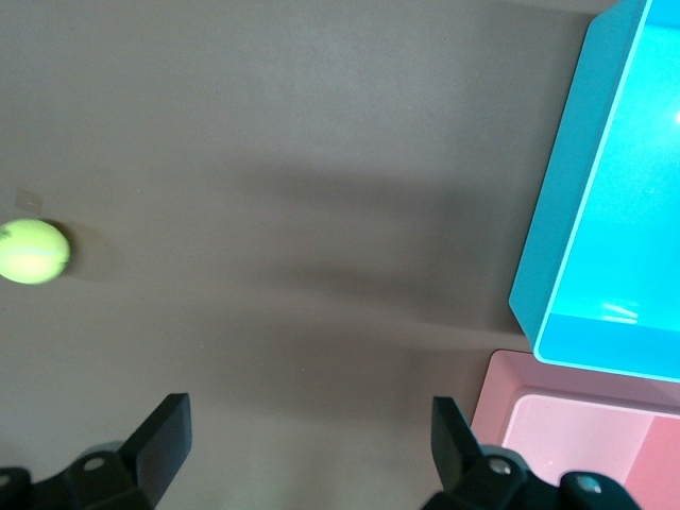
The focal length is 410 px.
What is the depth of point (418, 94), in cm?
40.3
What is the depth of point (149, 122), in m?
0.421
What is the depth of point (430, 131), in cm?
41.4
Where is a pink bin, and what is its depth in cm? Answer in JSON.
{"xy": [551, 425], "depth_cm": 51.5}
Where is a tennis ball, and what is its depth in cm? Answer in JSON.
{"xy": [34, 251], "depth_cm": 42.4}
